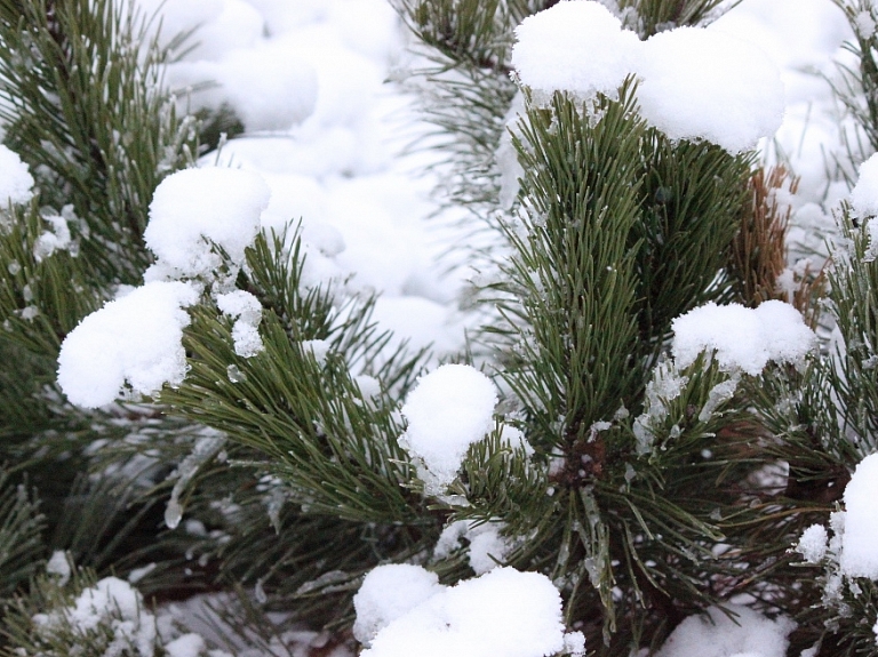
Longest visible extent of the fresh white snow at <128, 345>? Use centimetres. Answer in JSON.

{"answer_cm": 8.0}

